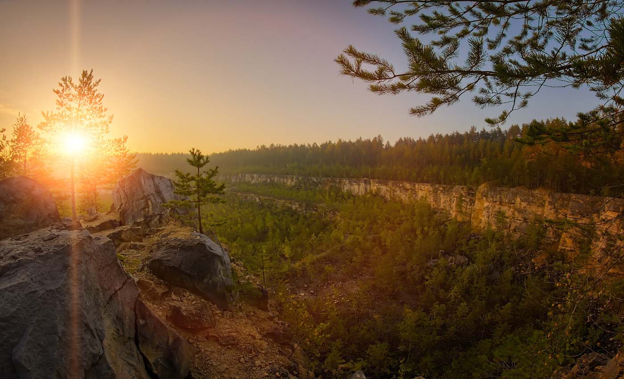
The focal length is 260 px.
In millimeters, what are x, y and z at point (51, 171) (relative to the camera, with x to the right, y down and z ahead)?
(-20044, -1352, 19812)

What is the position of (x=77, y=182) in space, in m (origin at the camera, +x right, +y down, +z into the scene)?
(-18.12, -0.53, 19.92)

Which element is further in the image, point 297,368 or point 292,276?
point 292,276

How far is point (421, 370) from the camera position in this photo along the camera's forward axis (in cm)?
1457

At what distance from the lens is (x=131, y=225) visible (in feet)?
49.1

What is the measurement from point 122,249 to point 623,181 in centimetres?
1805

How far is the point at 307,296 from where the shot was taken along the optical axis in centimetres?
2373

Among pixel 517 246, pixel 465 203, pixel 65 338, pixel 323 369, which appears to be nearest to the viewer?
pixel 65 338

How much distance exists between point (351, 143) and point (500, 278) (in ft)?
196

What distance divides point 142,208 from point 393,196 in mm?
38507

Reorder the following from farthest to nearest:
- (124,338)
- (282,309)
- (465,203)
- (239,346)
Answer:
(465,203)
(282,309)
(239,346)
(124,338)

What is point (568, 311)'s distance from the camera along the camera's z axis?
12.9ft

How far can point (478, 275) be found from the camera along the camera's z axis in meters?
24.0

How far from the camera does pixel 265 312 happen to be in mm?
14062

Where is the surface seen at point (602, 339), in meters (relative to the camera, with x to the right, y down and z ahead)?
(14.79, 7.66, 13.14)

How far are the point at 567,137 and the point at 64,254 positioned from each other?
937cm

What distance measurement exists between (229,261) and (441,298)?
63.1 ft

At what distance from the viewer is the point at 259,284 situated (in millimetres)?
15062

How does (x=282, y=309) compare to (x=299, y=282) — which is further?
(x=299, y=282)

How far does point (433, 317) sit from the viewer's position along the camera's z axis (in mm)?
19734

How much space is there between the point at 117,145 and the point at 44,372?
2108 centimetres

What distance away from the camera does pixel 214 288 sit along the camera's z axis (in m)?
11.5

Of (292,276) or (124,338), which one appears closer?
(124,338)
